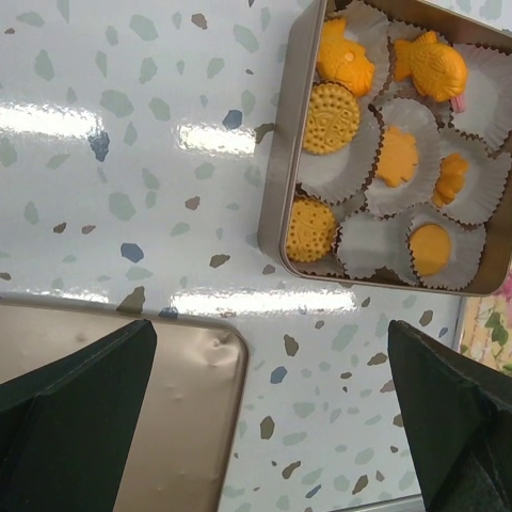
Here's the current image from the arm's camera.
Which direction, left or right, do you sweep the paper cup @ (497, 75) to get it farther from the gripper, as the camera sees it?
right

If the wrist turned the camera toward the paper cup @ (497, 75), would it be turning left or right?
right

